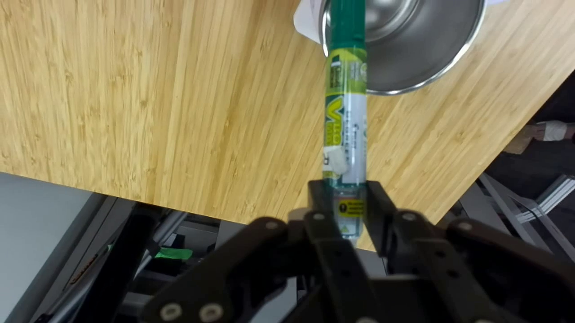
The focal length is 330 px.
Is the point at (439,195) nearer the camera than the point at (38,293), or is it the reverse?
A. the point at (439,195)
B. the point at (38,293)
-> A
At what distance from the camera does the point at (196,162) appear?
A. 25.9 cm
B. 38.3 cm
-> B
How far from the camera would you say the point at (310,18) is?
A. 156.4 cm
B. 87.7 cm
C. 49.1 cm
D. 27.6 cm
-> D
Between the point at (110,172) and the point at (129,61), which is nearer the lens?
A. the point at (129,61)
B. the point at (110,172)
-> A
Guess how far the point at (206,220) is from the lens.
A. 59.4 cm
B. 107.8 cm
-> B
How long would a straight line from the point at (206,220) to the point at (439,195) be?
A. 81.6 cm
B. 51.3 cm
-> A
